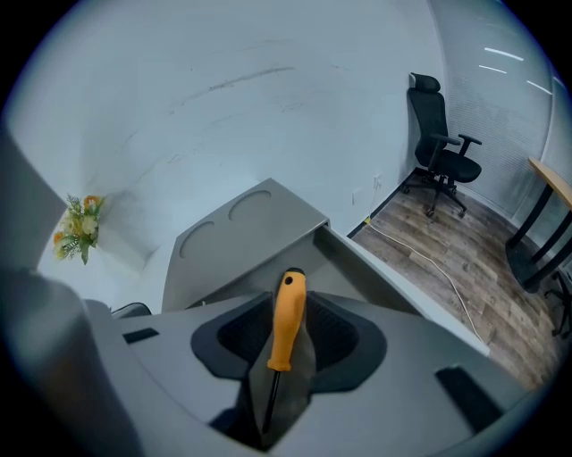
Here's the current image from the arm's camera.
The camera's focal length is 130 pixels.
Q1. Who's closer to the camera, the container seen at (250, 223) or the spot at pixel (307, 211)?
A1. spot at pixel (307, 211)

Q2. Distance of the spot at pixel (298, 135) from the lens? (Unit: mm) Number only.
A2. 417

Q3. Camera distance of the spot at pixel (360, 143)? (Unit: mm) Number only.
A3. 577

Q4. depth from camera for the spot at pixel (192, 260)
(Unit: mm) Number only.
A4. 163

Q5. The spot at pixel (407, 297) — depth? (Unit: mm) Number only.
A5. 71

